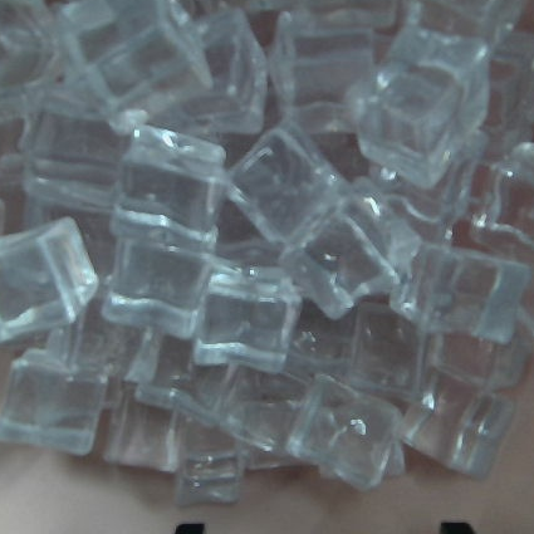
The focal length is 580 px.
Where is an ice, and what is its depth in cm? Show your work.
Position in the image: (28, 282)
Edges: (5, 236), (43, 331)
Apparent span = √((43 − 5)² + (331 − 236)²) = 102 px
Real span ≈ 2.4 cm
Distance from the camera = focal length × real span / apparent span = 580 × 2.4 / 102 = 13.6 cm
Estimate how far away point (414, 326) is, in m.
0.156
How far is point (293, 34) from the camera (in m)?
0.128
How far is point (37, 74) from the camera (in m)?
0.126
